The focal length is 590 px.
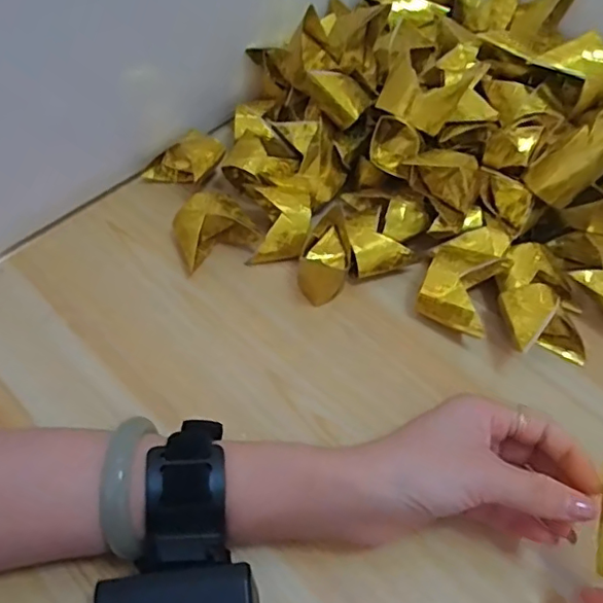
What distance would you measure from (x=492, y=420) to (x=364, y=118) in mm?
245

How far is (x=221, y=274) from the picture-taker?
410 mm

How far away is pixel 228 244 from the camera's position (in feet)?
1.401

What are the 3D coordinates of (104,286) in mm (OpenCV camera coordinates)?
(-134, -10, 390)

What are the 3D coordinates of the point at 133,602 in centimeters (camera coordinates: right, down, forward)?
(-7.3, 13.1, 24.5)

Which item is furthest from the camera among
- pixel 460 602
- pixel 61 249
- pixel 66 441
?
pixel 61 249

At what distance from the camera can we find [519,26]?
483 millimetres

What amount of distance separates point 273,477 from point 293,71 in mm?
313

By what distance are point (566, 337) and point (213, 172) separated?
276mm

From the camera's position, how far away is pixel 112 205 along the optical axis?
0.433 meters

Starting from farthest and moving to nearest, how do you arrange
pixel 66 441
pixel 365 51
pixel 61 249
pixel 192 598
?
pixel 365 51 → pixel 61 249 → pixel 66 441 → pixel 192 598

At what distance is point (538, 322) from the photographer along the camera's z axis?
1.214ft

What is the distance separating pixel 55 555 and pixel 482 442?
207mm

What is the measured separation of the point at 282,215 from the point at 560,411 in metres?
0.213

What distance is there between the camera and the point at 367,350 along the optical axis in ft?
1.265

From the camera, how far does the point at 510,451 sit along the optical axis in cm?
31.0

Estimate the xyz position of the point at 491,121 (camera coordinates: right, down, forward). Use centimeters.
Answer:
(13.5, -12.8, 43.6)

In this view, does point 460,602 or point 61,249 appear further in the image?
point 61,249

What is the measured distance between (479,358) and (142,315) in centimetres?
22.0

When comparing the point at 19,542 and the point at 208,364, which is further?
the point at 208,364

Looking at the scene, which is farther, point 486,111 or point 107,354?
point 486,111

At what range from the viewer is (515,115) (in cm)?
43.2

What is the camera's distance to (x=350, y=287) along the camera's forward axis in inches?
16.03
